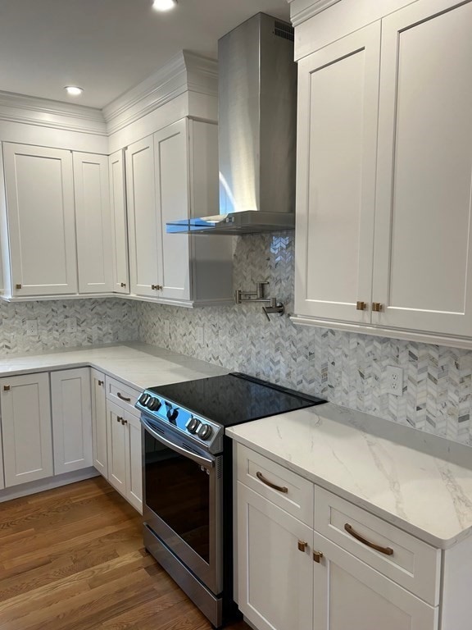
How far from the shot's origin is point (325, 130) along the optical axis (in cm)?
173

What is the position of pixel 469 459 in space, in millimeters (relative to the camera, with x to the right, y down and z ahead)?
(802, 496, 1549)

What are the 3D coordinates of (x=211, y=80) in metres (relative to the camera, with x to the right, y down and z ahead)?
(-0.14, -1.35, 2.61)

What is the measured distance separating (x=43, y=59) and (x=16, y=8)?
1.82ft

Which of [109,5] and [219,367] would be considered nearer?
[109,5]

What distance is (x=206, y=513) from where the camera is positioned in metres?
1.96

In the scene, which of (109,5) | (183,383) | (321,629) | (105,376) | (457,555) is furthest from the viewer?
(105,376)

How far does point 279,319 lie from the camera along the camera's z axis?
8.17ft

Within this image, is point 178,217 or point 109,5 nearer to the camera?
point 109,5

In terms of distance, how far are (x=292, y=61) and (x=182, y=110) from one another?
73 cm

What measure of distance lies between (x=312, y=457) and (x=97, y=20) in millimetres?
2109

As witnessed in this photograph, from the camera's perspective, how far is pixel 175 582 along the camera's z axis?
2287mm

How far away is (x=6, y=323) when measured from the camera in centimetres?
350

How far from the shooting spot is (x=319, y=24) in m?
1.73

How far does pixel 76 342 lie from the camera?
3869 millimetres

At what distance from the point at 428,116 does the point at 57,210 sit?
2744 millimetres

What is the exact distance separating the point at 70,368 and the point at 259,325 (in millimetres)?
1481

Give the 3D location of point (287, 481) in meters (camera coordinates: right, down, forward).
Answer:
(0.18, 0.59, 1.61)

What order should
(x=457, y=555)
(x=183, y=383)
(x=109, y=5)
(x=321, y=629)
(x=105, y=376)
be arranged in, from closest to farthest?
(x=457, y=555)
(x=321, y=629)
(x=109, y=5)
(x=183, y=383)
(x=105, y=376)

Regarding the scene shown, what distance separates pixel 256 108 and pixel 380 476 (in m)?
1.66

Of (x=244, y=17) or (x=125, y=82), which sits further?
(x=125, y=82)

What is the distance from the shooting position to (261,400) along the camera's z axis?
2.23 metres

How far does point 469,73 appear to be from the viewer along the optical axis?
1.28m
